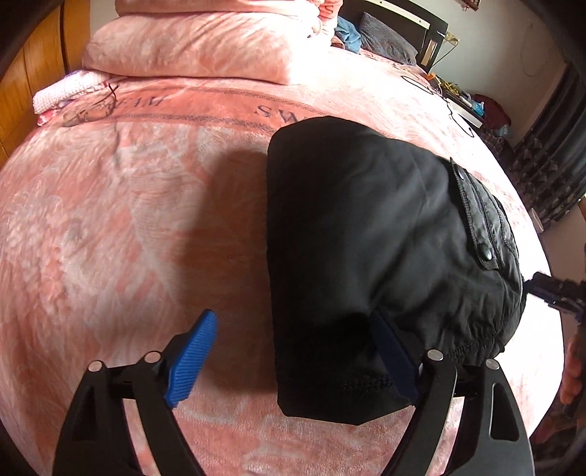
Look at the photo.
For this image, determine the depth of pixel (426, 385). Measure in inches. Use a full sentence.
In camera coordinates, pixel (426, 385) has a depth of 2.2 inches.

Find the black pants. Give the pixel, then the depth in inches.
(366, 227), 5.2 inches

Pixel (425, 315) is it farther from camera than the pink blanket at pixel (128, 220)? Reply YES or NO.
NO

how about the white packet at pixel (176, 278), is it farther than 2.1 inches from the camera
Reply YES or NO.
I can't tell, because I don't see any white packet.

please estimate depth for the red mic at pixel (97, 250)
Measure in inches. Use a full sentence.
I can't find the red mic in this picture.

